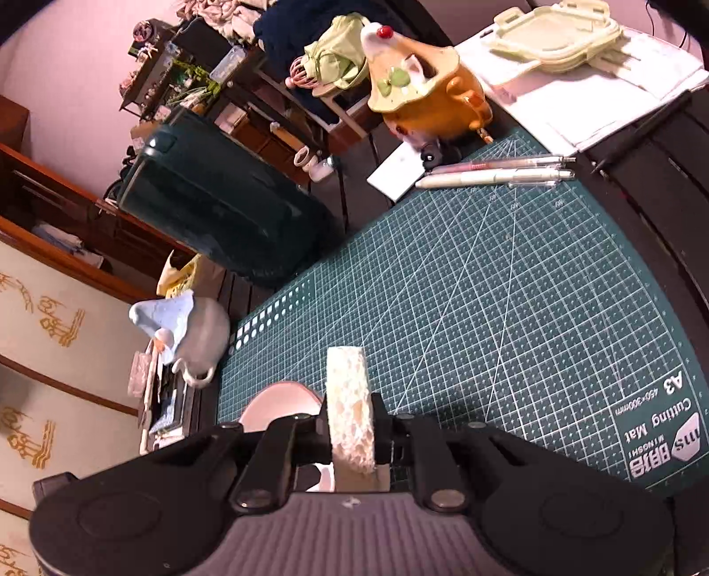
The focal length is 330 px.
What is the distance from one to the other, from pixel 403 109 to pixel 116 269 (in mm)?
3218

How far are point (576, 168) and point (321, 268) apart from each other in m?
0.271

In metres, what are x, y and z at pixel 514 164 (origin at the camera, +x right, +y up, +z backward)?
(0.128, 0.126, -0.215)

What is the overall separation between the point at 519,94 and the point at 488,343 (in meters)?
0.267

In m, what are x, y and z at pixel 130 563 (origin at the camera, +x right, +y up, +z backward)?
(-0.035, -0.038, -0.033)

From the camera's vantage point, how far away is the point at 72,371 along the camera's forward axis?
128.2 centimetres

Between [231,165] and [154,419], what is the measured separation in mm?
441

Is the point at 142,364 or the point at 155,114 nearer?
the point at 142,364

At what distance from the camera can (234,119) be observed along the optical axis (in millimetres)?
1614

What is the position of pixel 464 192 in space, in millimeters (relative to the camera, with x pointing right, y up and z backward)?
(96, 113, -254)

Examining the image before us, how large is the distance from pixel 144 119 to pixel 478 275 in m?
2.468

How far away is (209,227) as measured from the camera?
0.333m

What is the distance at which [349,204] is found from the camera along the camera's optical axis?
1.230ft

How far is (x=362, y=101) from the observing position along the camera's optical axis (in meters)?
1.522

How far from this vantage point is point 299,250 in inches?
14.97

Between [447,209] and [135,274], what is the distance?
126.01 inches

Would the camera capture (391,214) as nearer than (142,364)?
Yes

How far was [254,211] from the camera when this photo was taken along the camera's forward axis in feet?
0.936

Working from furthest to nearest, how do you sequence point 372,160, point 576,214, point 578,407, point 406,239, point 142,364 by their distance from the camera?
point 142,364 → point 372,160 → point 406,239 → point 576,214 → point 578,407

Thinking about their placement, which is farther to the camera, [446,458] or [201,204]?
[201,204]

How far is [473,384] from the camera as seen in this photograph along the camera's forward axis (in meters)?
0.193

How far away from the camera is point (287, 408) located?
0.716 ft

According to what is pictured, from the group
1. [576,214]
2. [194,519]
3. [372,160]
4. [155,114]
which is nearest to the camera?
[194,519]
